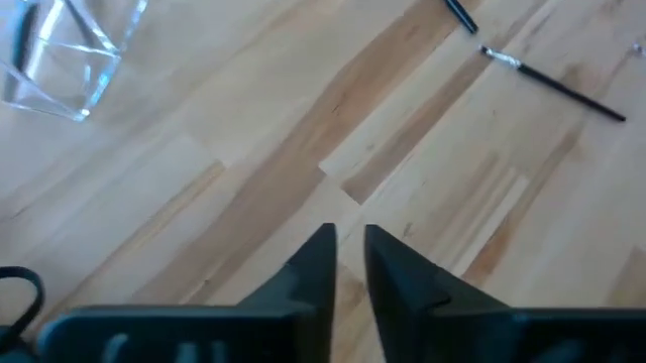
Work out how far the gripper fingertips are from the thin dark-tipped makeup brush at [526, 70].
About 0.271 m
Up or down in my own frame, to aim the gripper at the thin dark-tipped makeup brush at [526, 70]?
Up
